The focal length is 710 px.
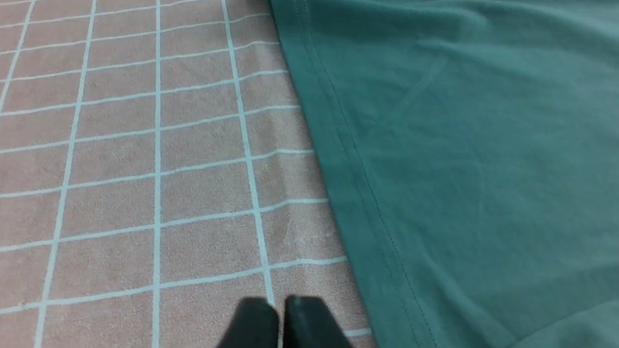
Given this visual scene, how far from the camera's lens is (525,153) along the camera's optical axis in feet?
1.181

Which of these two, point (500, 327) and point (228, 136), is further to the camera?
point (228, 136)

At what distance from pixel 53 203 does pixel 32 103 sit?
0.334ft

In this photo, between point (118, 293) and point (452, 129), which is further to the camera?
point (452, 129)

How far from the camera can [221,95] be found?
418mm

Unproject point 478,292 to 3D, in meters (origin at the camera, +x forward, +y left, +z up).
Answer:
(0.295, -0.068, -0.048)

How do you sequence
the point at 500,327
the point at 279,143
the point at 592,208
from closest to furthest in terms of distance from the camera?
1. the point at 500,327
2. the point at 592,208
3. the point at 279,143

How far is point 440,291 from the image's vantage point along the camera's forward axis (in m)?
0.296

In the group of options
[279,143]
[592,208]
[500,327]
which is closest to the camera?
[500,327]

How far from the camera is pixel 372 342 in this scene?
27.9cm

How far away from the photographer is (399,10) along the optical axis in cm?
46.0

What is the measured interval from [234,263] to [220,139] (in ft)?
0.307

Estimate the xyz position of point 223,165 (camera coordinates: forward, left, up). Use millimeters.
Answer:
(368, 45, 5)

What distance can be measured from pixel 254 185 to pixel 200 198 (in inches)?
1.10

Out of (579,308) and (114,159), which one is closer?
(579,308)

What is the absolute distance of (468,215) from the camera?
32.9 cm

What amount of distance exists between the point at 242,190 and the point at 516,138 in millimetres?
142

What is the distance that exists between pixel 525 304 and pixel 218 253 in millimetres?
131

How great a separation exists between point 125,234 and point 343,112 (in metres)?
0.138

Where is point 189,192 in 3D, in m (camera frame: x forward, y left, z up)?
(0.353, 0.060, -0.009)

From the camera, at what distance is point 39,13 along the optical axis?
1.703 feet

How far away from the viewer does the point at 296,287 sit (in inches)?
11.86

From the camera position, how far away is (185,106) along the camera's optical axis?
41.2 centimetres
